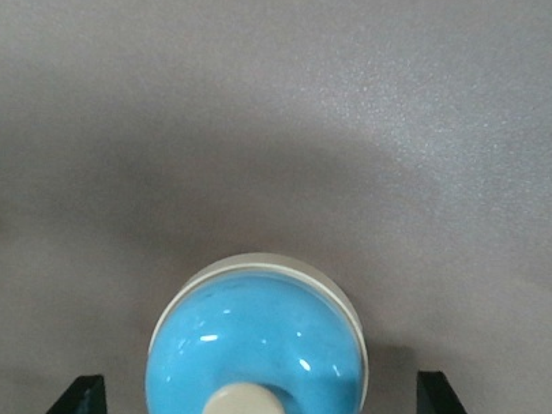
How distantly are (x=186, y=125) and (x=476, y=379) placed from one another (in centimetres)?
11.5

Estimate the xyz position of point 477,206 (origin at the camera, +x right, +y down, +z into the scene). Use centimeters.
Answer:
(5.9, 0.0, 15.2)

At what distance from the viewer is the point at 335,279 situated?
158 millimetres

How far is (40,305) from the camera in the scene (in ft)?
0.54

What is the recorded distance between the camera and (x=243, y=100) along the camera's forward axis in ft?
0.50

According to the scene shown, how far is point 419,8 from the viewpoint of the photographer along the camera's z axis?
0.15m

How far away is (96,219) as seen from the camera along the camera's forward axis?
6.31 inches

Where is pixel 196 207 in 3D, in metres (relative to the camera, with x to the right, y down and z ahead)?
(-0.023, 0.000, 0.158)

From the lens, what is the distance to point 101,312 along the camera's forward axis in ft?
0.54

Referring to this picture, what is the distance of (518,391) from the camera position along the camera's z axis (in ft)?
0.52

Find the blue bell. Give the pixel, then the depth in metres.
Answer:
[255, 395], 0.122 metres

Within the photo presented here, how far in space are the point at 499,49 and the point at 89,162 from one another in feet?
0.41

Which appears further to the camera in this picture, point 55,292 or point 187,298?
point 55,292

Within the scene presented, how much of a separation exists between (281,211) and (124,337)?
0.06 meters

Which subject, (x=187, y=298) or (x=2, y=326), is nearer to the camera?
(x=187, y=298)

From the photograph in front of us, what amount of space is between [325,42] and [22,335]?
0.13 meters

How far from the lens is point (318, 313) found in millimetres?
133
